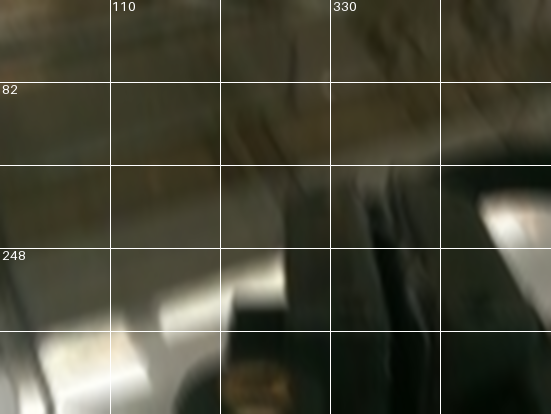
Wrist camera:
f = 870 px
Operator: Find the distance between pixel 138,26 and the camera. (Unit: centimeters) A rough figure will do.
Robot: 17 centimetres.
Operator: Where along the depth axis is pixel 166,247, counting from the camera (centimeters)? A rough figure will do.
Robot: 26 centimetres.
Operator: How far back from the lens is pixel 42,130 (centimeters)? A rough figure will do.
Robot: 18 centimetres.
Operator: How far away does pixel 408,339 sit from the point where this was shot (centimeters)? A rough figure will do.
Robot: 9 centimetres.
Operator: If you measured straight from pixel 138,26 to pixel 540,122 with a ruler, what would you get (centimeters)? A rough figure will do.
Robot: 13 centimetres.
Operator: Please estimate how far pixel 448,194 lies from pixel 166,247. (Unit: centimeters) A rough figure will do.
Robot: 16 centimetres.
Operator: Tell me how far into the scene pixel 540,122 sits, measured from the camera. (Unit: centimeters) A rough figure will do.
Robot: 25 centimetres.
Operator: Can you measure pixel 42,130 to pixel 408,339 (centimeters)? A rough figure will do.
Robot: 12 centimetres.
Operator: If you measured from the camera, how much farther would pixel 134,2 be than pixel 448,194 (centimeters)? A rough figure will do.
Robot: 7 centimetres.
